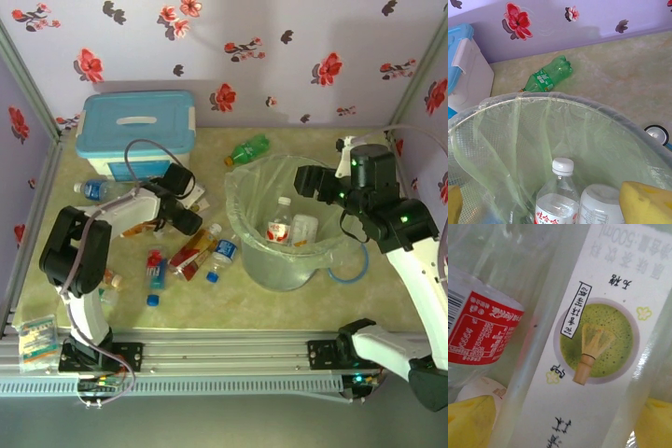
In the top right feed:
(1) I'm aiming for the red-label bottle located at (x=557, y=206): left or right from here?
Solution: right
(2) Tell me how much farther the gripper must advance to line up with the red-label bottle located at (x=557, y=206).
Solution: 12.6 centimeters
